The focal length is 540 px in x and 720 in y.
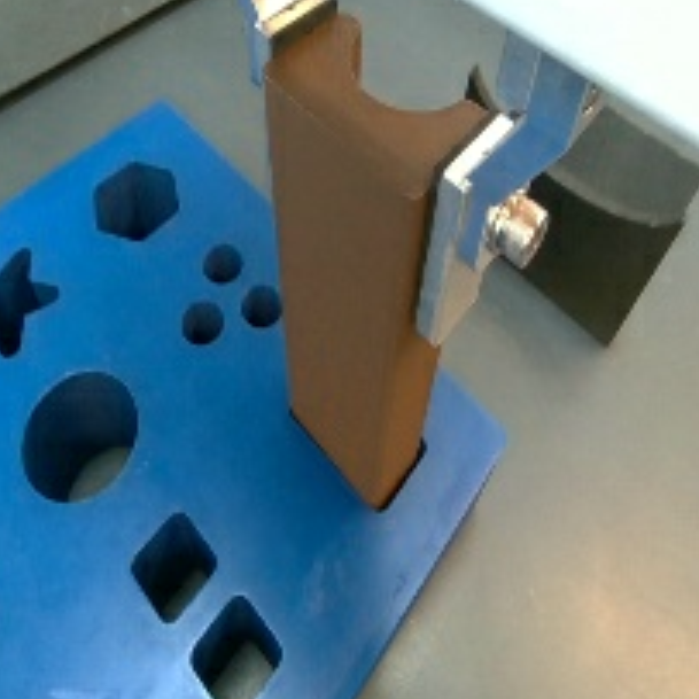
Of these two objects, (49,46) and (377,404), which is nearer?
(377,404)

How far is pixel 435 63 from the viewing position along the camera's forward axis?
41.3 cm

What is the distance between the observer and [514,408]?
0.28m

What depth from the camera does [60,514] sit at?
0.18 metres

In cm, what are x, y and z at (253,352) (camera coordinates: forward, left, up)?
(22.2, 4.0, -0.1)

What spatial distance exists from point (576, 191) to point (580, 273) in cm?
3.6

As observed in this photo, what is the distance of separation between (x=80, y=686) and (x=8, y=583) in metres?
0.04

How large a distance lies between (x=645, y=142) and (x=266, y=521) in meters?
0.30

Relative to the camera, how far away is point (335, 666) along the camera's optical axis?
172mm

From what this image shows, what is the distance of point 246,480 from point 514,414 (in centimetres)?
14.7

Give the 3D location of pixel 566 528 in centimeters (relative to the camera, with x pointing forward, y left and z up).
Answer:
(25.3, -10.0, -6.2)

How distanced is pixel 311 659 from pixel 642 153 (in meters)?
0.31

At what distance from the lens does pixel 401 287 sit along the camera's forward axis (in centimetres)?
12.7

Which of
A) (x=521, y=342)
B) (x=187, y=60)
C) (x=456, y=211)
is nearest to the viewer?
(x=456, y=211)

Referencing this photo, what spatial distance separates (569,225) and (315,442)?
0.551ft

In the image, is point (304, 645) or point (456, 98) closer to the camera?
point (304, 645)

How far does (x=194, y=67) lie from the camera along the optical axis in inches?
15.09

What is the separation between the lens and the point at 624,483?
0.27 meters

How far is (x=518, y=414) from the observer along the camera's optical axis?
0.28 meters

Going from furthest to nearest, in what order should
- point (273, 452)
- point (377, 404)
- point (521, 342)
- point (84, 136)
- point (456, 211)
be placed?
point (84, 136) → point (521, 342) → point (273, 452) → point (377, 404) → point (456, 211)

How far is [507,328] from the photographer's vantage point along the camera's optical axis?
0.30m

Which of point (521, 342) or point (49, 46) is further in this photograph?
point (49, 46)

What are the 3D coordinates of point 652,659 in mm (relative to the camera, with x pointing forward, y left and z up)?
(231, -127, -98)
